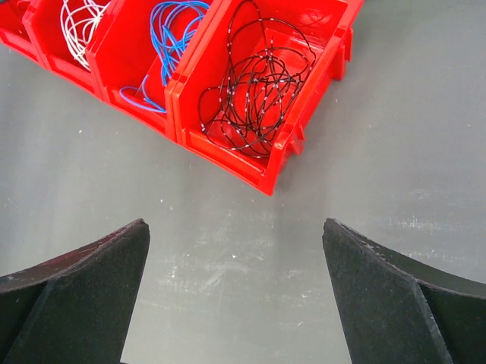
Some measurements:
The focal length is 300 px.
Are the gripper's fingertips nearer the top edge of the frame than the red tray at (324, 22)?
Nope.
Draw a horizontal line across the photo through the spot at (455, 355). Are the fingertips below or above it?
Above.
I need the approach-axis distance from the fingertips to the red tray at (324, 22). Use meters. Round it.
0.22
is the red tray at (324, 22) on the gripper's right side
Yep.
